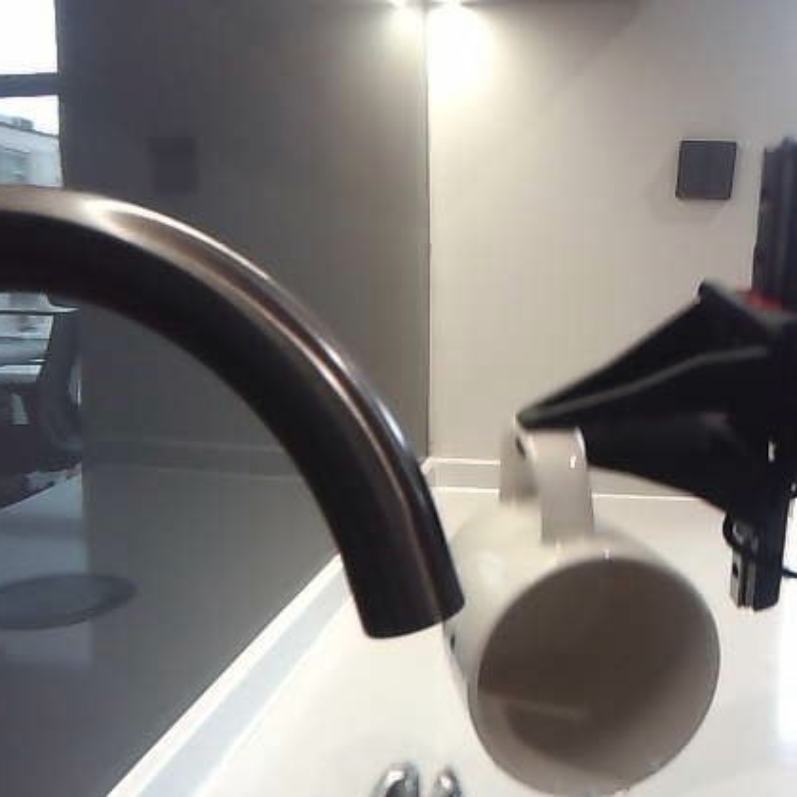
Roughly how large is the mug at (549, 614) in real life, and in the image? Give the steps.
Actual size ≈ 11.1 cm
Edge pixels: (477, 516), (661, 765)
Size in the image = √((661 − 477)² + (765 − 516)²) = 310 px
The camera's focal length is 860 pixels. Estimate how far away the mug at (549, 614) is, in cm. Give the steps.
Distance from the camera = focal length × actual size / size in the image = 860 × 11.1 / 310 = 30.8 cm
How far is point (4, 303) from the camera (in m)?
0.438
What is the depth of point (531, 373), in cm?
138.0
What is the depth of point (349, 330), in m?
0.982
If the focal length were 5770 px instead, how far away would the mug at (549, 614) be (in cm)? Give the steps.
Distance from the camera = focal length × actual size / size in the image = 5770 × 11.1 / 310 = 206.6 cm
